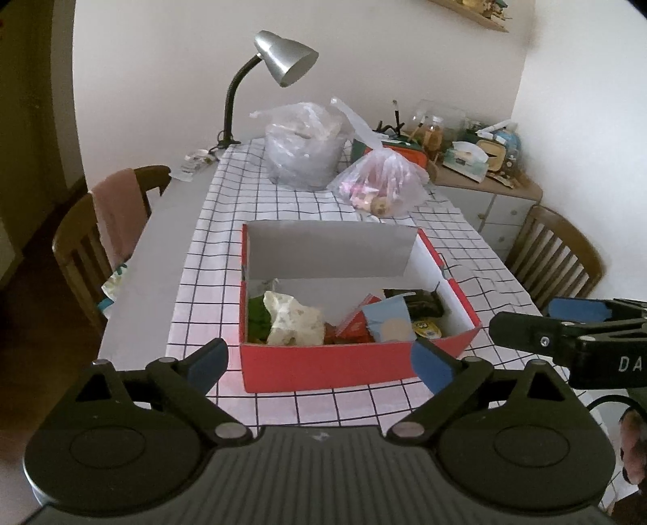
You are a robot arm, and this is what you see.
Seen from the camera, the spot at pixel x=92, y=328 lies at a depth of 47 in.
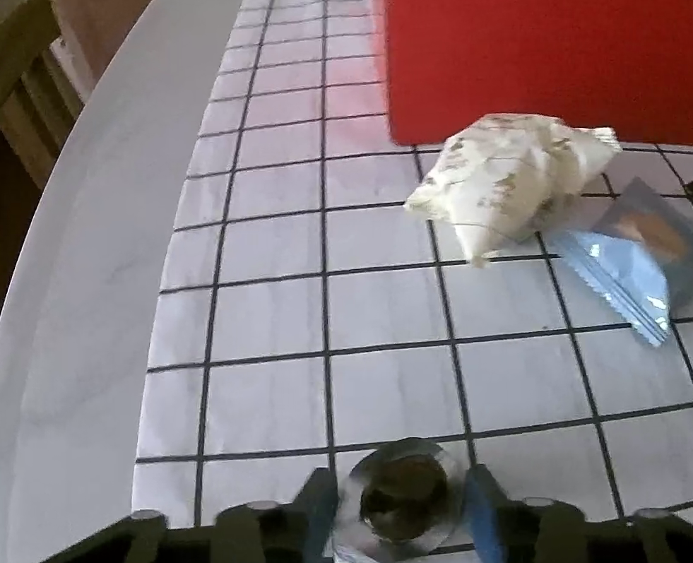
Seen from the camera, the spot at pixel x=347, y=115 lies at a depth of 12 in.
